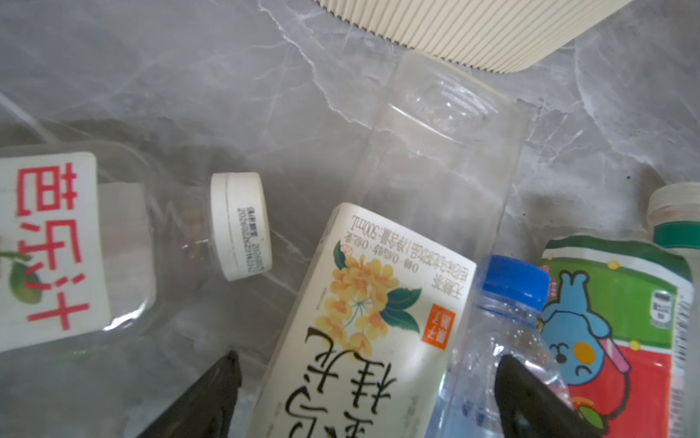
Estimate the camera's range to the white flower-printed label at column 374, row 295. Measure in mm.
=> I'd estimate 103 millimeters.
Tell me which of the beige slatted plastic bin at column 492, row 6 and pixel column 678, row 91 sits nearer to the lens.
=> Should be the beige slatted plastic bin at column 492, row 6.
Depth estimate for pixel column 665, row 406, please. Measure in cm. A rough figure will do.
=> Maybe 12 centimeters.
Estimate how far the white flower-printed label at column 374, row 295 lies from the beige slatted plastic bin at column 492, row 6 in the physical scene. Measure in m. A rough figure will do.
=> Approximately 0.14 meters.
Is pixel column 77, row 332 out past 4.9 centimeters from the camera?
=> Yep
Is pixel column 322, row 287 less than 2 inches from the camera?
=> Nope
